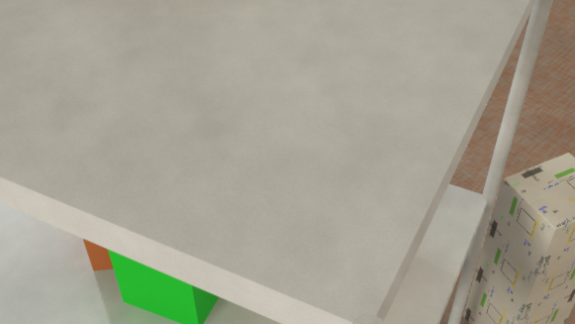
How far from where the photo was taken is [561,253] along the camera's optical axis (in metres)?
0.57

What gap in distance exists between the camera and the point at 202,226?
9.16 inches

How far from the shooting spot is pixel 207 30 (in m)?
0.32

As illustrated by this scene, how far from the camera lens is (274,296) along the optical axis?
8.48 inches

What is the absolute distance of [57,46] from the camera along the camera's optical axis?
0.31m

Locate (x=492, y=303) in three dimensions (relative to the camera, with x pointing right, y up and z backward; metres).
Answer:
(0.196, -0.136, -0.661)

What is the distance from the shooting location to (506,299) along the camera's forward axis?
63.6 centimetres

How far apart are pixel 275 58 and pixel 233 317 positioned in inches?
8.41

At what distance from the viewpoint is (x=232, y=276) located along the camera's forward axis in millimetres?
220

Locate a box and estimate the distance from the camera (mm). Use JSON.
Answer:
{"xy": [538, 254], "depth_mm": 570}

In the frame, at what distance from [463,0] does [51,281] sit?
32.8cm

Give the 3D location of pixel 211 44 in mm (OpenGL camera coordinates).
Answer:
(-34, 53, -312)

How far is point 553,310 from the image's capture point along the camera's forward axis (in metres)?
0.65
